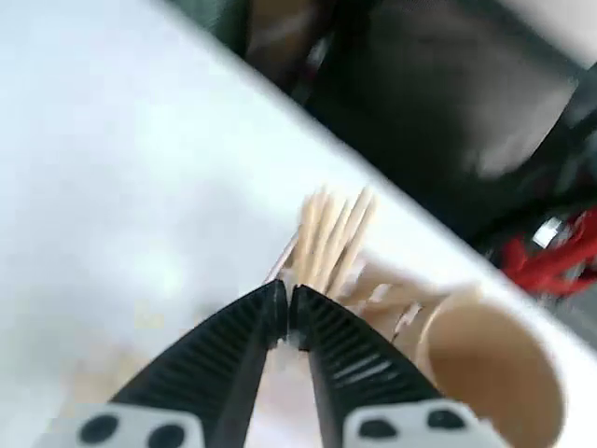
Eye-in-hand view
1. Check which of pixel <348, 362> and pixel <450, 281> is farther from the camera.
The more distant is pixel <450, 281>.
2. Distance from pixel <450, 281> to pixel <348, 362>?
It's about 35.2 cm.
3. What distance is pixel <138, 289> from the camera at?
Roughly 32.4 cm.
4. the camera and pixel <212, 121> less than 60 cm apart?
Yes
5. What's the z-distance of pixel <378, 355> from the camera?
Around 10.1 cm.
